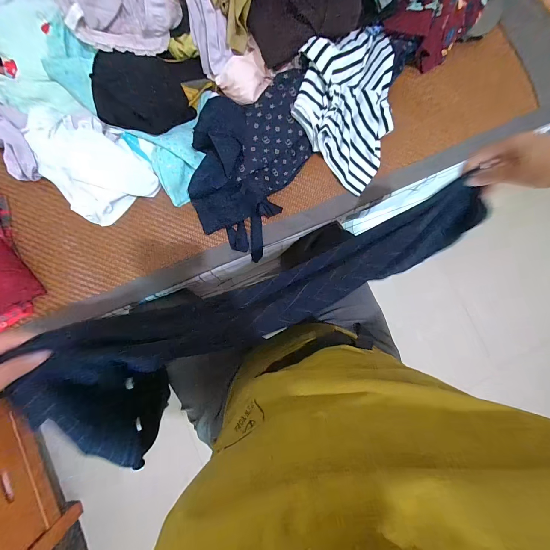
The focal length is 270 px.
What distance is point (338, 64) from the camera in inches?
21.18

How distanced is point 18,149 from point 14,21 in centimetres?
26.6

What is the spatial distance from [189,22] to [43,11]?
29.9cm

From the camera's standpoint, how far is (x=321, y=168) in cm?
60.9

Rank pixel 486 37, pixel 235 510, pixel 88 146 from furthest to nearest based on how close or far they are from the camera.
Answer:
pixel 486 37, pixel 88 146, pixel 235 510

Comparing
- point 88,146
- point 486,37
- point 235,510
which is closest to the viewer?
point 235,510

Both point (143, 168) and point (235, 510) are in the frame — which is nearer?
point (235, 510)

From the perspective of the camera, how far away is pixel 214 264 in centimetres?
58.9

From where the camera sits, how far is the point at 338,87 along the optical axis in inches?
21.84

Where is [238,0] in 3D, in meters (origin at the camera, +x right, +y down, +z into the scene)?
(-0.071, -0.531, 0.516)

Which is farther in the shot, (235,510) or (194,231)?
(194,231)

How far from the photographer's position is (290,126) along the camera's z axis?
56.8cm

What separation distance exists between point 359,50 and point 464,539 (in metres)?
0.743

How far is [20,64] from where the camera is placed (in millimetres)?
564

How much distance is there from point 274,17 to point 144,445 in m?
0.799

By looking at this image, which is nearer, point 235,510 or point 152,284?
point 235,510

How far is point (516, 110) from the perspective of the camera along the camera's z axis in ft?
2.071

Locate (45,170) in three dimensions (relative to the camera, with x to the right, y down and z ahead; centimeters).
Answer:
(-47.6, -21.6, 55.3)

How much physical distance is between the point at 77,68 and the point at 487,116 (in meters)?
0.915

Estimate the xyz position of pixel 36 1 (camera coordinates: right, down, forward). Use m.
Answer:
(-0.472, -0.541, 0.529)

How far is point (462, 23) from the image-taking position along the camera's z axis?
1.934 feet

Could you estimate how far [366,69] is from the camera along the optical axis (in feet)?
1.846

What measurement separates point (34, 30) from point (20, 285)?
0.522 meters
